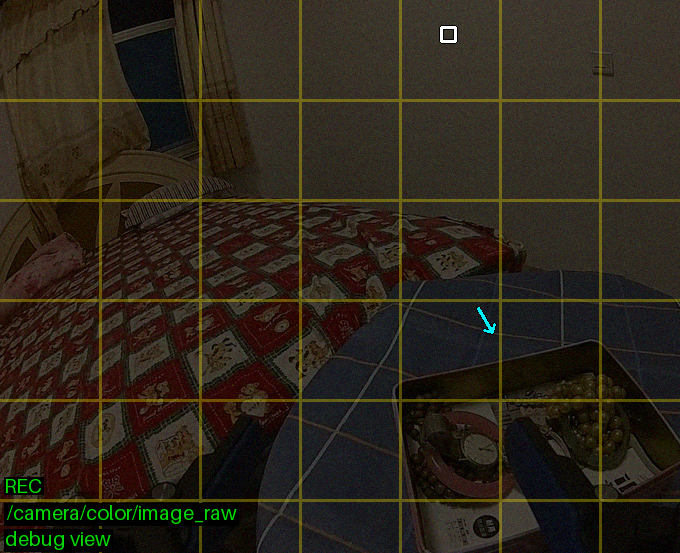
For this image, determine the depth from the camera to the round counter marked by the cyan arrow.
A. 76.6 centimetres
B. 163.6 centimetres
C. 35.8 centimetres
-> C
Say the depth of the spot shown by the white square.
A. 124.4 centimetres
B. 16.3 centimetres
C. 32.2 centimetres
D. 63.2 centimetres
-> A
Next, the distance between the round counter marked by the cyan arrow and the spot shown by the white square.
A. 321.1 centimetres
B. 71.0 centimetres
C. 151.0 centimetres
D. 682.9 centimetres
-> C
